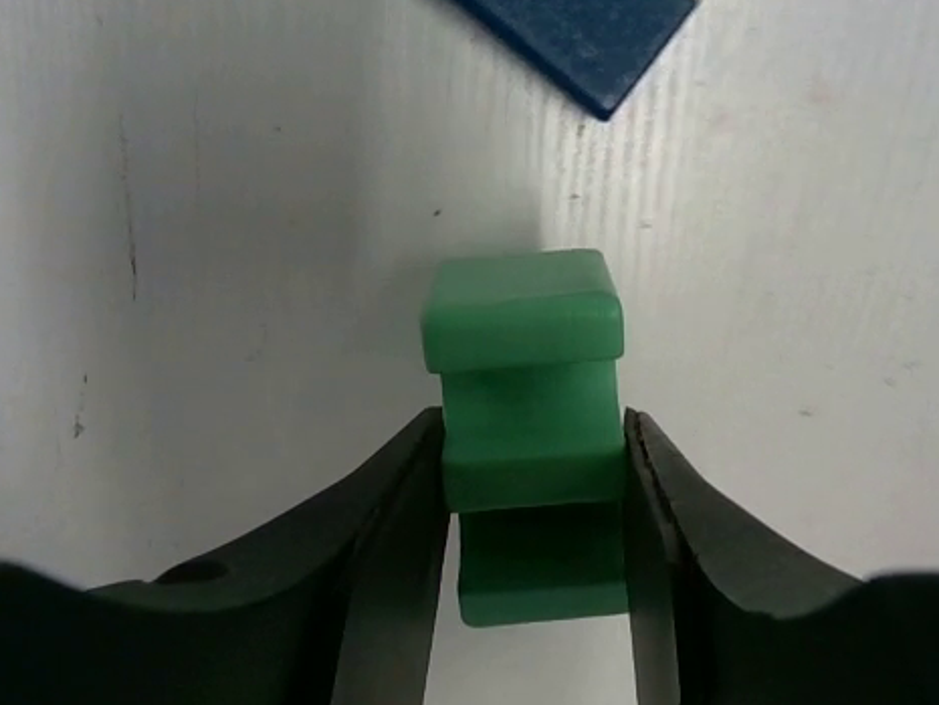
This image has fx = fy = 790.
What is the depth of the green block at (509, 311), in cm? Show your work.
Real span ≈ 2.9 cm
Edges: (422, 319), (617, 303)
Apparent span = √((617 - 422)² + (319 - 303)²) = 196 px
Depth = focal length · real span / apparent span = 790 · 2.9 / 196 = 11.7 cm
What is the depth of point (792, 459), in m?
0.204
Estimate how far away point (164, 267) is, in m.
0.165
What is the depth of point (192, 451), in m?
0.180
